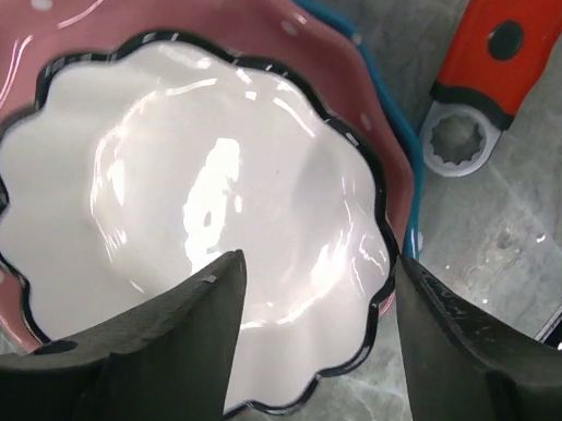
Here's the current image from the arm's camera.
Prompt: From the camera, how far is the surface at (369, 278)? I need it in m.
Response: 0.159 metres

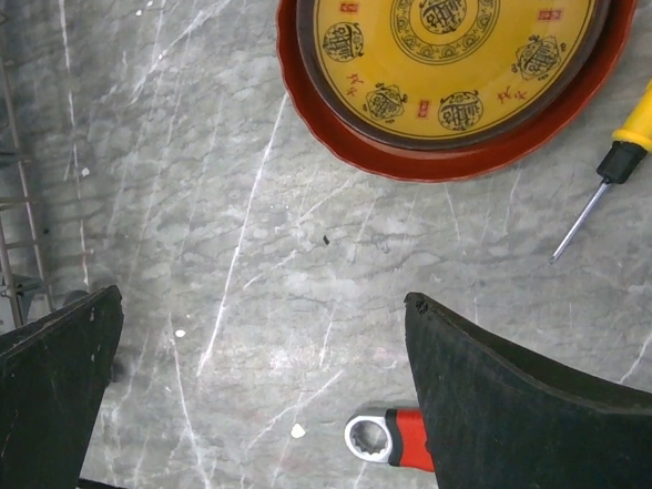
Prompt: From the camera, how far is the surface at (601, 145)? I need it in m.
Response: 0.252 metres

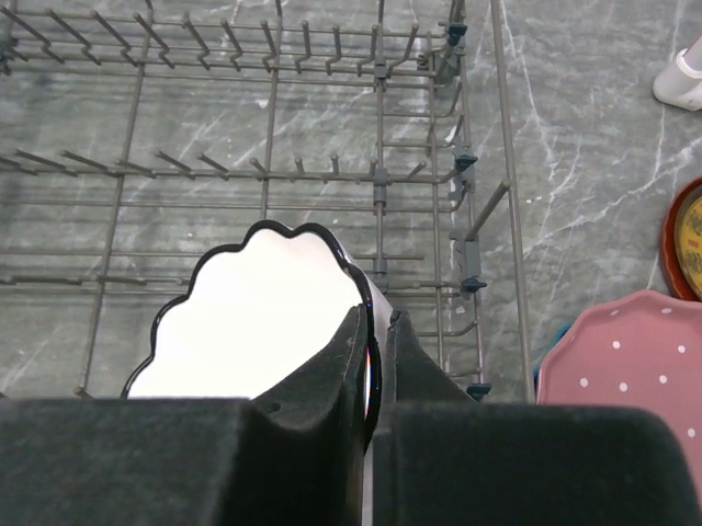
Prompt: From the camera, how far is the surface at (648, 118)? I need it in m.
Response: 0.445 metres

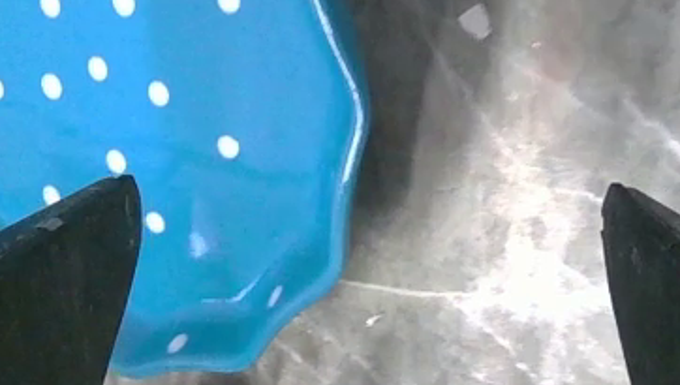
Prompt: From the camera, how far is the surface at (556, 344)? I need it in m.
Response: 0.251 metres

